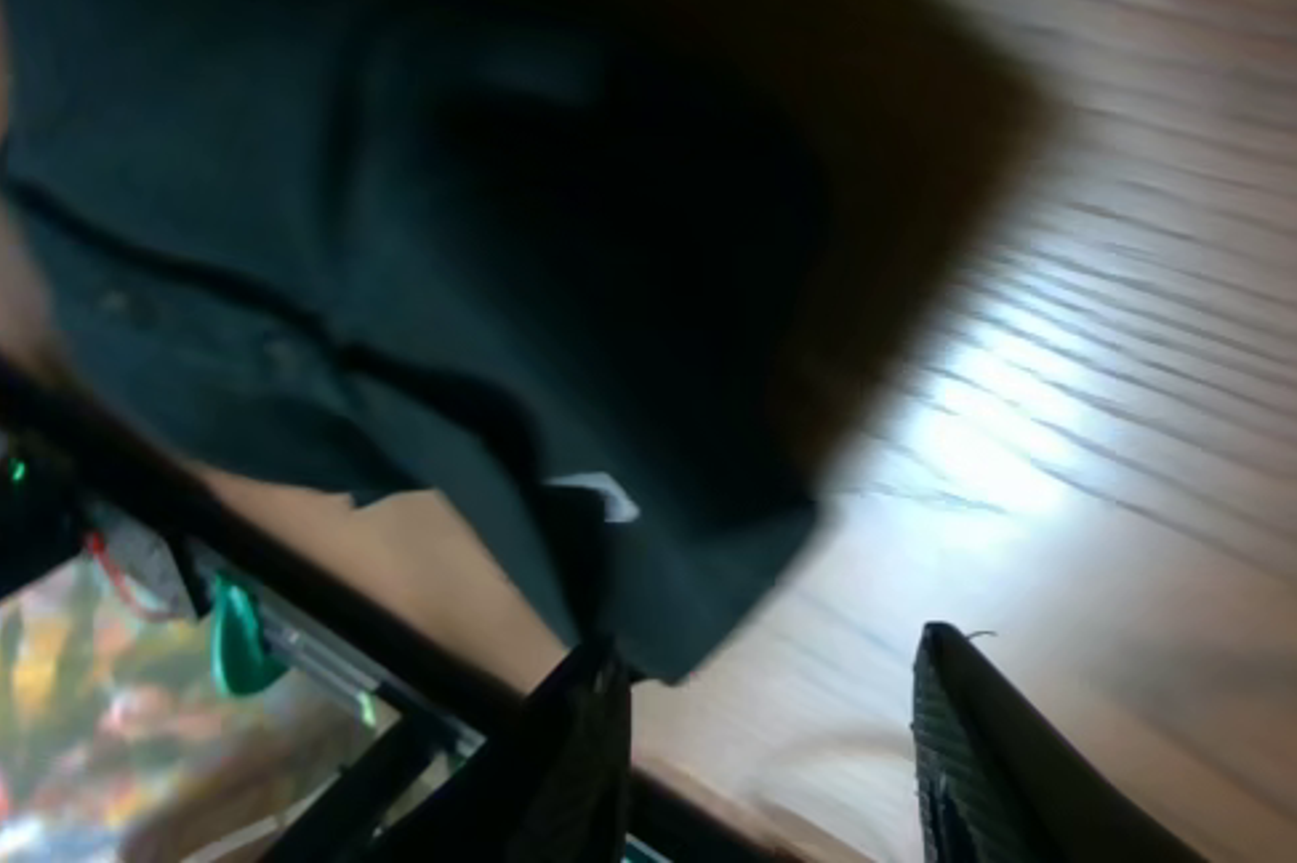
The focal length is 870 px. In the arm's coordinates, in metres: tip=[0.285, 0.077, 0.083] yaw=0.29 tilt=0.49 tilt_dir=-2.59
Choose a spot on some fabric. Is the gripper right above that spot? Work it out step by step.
Fabric: at (422, 225)
Spot straight below the gripper: (998, 324)
Error right in the image: about -0.080 m
Error up in the image: about 0.028 m
Image right, in the arm's axes = (cos(yaw), sin(yaw)) = (cos(0.29), sin(0.29)) = (0.958, 0.286)
Image up, in the arm's axes = (-sin(yaw), cos(yaw)) = (-0.286, 0.958)
Move = error right * image right + error up * image up = -0.080 * (0.958, 0.286) + 0.028 * (-0.286, 0.958) = (-0.085, 0.004) m
Target = tip + move = (0.285, 0.077) + (-0.085, 0.004) = (0.200, 0.081) m
Length of the move = sqrt((-0.085)^2 + 0.004^2) = 0.085 m
Lined up (within 0.02 m)? 0.085 >= 0.02, so no
